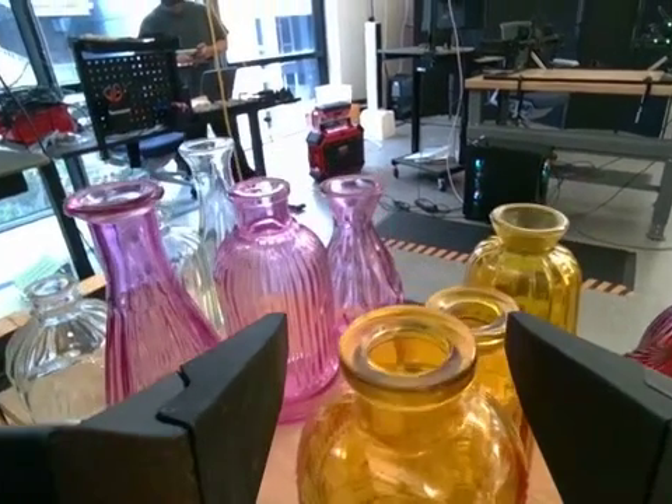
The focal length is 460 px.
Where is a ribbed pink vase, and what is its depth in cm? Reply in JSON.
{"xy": [272, 266], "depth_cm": 22.6}
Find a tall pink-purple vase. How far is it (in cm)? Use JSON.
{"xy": [160, 333], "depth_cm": 18.9}
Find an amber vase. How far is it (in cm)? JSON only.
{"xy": [521, 265], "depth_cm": 20.8}
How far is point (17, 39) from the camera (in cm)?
289.4
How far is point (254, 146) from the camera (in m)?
3.030
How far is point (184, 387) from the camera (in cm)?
6.8
